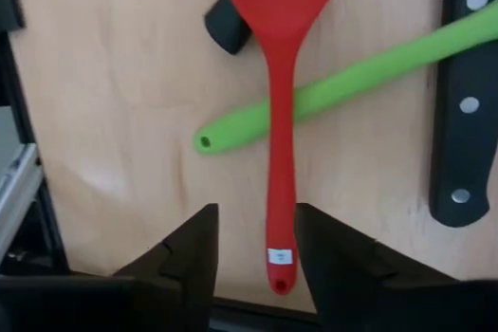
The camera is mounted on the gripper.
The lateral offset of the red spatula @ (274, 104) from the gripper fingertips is 1 cm right.
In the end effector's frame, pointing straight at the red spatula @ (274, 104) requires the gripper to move up.
